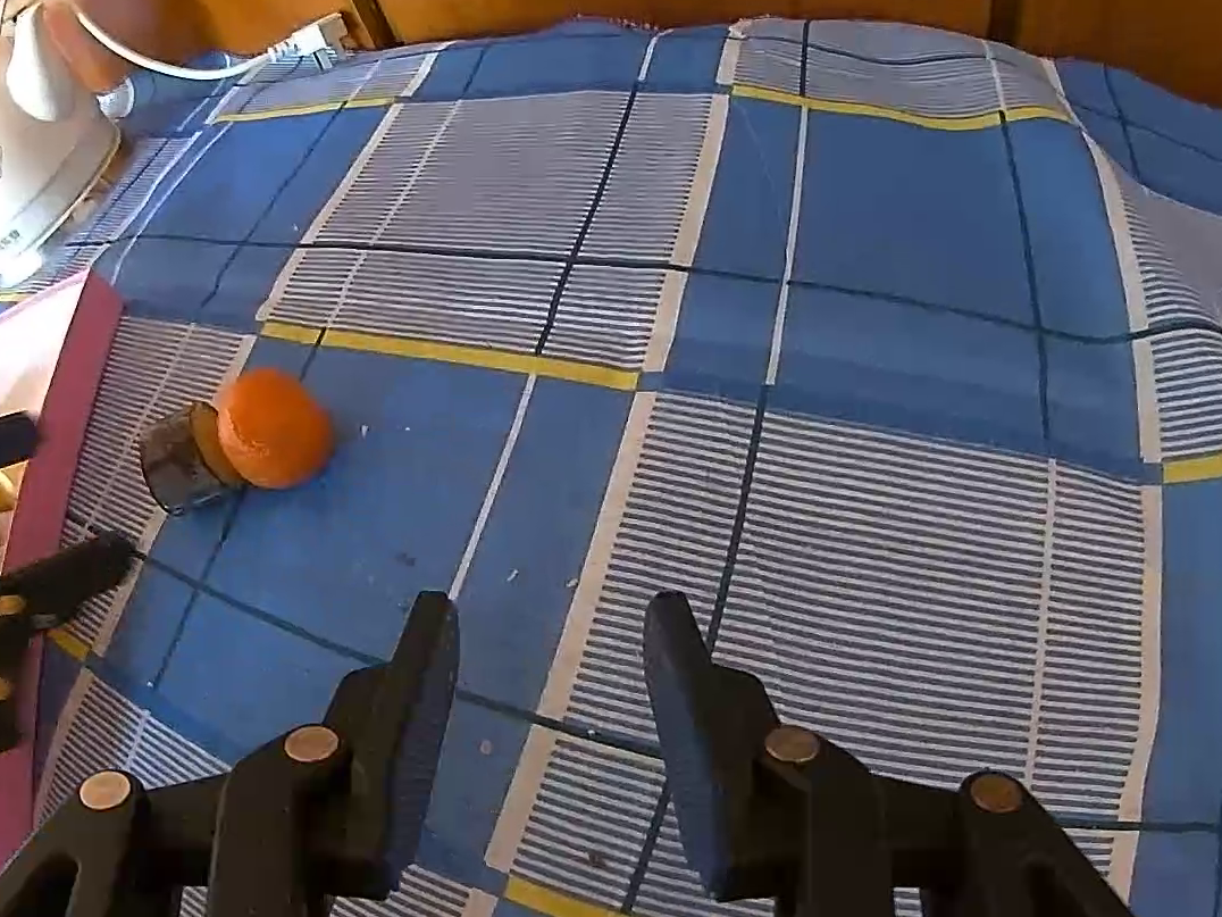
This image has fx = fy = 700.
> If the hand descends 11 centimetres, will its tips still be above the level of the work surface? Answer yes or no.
No
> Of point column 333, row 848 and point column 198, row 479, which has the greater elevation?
Point column 333, row 848 is higher.
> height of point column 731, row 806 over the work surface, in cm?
Its height is 10.5 centimetres.
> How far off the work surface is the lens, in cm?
It's 19.0 centimetres up.
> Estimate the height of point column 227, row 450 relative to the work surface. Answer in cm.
It's 2.7 centimetres up.
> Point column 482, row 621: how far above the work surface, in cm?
Its height is 0.0 centimetres.
